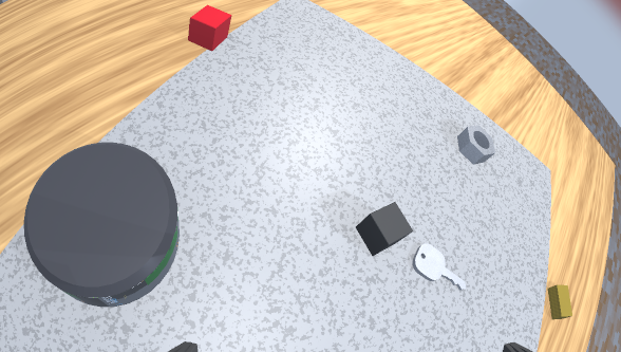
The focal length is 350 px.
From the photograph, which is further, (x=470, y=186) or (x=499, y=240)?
(x=470, y=186)

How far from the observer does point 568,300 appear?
0.248 metres

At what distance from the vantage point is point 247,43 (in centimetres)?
29.1

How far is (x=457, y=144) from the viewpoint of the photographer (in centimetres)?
31.1

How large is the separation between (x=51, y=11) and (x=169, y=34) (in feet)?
0.442

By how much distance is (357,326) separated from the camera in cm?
19.6

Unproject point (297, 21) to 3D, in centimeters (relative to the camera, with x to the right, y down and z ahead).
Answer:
(-1.4, -15.5, 33.0)

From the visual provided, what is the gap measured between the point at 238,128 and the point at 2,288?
0.615 feet

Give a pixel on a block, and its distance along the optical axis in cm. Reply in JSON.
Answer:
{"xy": [560, 301], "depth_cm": 24.4}

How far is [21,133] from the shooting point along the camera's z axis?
187mm

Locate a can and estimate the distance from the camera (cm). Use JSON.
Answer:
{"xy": [102, 224], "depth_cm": 14.7}

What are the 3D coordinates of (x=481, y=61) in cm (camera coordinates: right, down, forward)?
(23.2, -15.9, 42.5)

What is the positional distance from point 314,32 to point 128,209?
0.252m

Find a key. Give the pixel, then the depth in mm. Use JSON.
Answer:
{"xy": [434, 265], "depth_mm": 230}

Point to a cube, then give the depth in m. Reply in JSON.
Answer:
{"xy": [383, 228], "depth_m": 0.209}

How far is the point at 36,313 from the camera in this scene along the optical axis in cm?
14.0

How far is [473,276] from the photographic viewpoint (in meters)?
0.240

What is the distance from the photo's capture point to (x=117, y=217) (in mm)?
151

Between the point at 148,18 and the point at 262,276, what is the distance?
0.248m

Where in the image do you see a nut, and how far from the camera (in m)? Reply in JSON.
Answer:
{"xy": [472, 147], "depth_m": 0.294}
